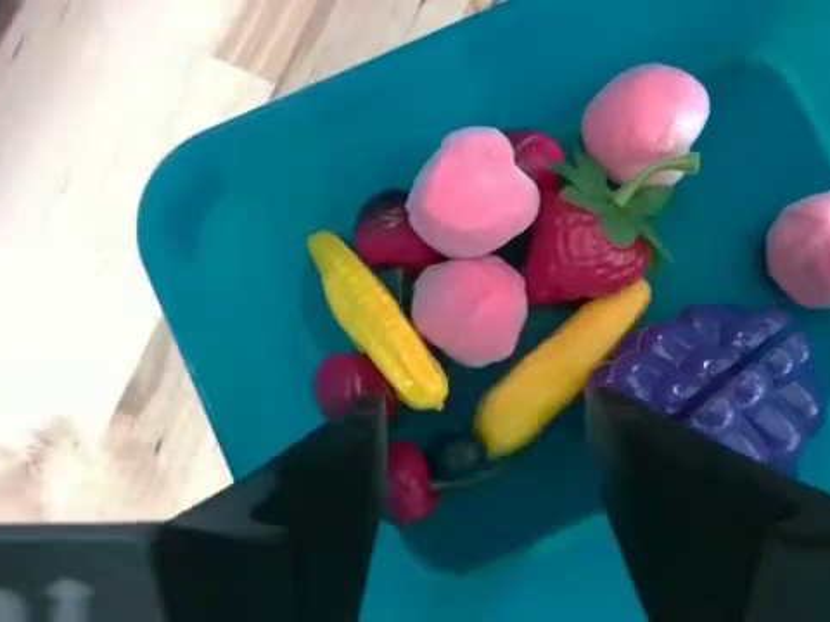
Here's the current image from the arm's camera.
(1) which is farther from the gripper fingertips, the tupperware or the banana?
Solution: The tupperware
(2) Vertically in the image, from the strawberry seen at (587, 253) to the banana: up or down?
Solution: Down
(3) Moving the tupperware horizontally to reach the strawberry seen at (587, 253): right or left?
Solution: Right
